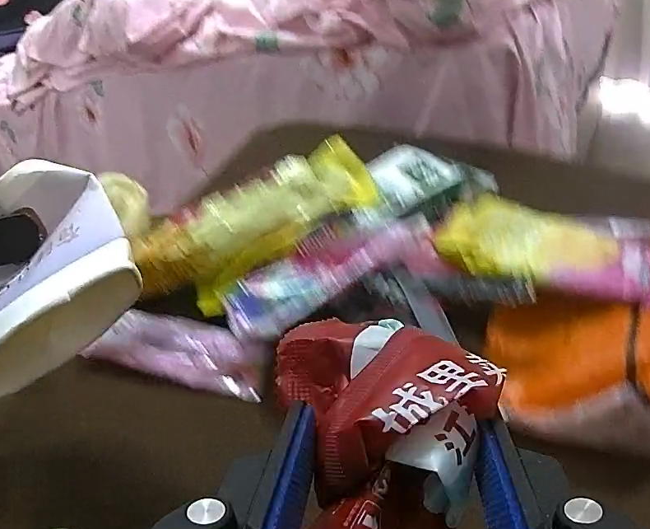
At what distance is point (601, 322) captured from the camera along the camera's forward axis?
0.223 metres

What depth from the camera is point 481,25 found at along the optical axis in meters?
0.480

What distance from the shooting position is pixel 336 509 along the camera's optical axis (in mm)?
99

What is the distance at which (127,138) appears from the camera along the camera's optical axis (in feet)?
2.863

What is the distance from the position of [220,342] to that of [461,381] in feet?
0.596

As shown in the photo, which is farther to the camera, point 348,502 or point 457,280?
point 457,280

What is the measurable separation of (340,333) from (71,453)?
187mm

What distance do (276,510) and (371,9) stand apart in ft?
1.748

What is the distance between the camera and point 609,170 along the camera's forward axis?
1.357ft

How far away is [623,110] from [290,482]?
223.8 centimetres

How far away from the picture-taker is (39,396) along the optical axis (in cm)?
26.1

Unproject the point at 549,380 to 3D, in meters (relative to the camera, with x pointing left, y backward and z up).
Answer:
(-0.103, -0.215, -0.053)

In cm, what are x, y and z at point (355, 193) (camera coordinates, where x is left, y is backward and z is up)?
(-1.7, -28.7, 4.0)

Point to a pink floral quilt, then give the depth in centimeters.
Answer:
(308, 16), 56.0 centimeters

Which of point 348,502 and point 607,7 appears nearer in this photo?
point 348,502

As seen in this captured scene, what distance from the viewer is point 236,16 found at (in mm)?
647

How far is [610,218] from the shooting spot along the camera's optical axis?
354 mm

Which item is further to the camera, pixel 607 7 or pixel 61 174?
pixel 607 7
